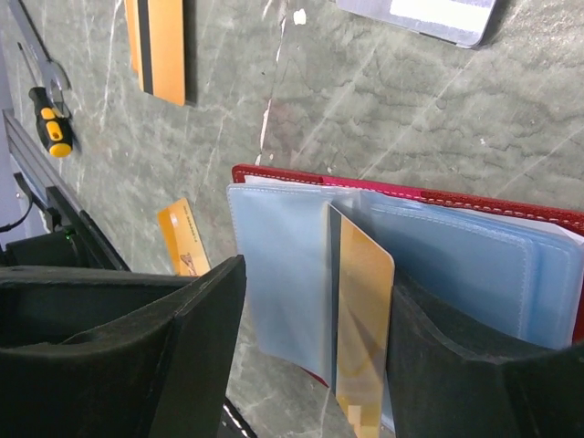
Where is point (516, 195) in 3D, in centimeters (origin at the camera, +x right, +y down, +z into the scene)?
(6.5, -0.7, 11.0)

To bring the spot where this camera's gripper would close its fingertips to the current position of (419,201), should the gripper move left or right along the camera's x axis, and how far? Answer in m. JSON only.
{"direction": "right", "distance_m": 0.037}

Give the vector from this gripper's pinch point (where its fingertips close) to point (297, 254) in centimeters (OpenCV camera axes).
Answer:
(-0.4, -0.3, 2.3)

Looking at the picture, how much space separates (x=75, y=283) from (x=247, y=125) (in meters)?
0.101

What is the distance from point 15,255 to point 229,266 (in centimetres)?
36.5

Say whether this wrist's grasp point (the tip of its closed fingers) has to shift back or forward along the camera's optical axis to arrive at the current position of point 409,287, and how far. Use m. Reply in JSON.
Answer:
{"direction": "back", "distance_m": 0.042}

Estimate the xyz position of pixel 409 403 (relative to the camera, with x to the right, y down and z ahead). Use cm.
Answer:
(2.8, 4.4, 9.2)

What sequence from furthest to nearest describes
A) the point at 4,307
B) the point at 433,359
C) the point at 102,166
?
the point at 102,166 > the point at 4,307 > the point at 433,359

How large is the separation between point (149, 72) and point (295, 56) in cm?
11.9

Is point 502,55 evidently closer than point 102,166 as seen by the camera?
Yes

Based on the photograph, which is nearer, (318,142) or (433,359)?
(433,359)

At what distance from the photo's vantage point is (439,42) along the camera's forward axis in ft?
0.380

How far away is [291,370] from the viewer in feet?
0.723

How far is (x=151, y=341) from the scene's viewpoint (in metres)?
0.075

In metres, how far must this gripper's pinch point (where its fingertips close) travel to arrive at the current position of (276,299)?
0.049

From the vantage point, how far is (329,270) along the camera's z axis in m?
0.158

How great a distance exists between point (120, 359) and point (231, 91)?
0.522ft

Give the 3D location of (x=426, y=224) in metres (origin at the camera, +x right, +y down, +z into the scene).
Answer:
(0.044, 0.002, 0.125)

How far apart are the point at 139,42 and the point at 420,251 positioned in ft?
0.687

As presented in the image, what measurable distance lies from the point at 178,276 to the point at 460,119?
4.76 inches

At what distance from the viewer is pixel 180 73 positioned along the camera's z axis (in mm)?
217

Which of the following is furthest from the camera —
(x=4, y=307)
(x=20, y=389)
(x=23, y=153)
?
(x=23, y=153)

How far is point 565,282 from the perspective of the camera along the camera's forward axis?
0.097m

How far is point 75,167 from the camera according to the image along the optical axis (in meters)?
0.427

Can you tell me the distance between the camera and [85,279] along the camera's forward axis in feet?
0.490

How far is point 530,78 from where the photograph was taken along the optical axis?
100mm

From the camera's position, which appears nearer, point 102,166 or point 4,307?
point 4,307
